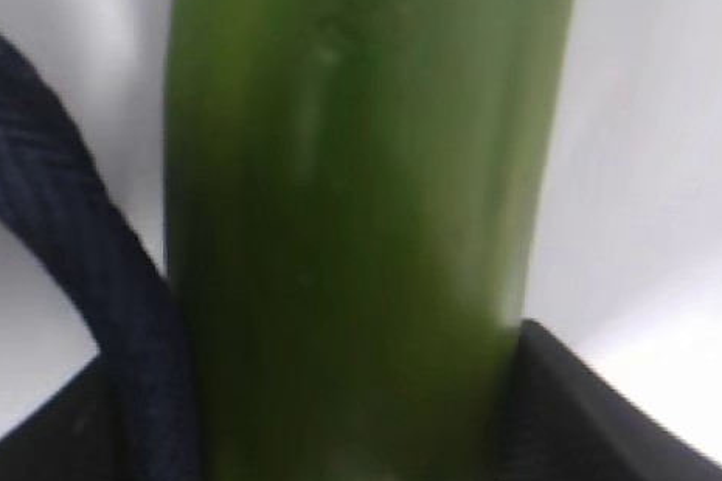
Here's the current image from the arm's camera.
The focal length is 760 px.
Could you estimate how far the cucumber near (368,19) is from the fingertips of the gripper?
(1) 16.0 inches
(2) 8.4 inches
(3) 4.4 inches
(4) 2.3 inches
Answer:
4
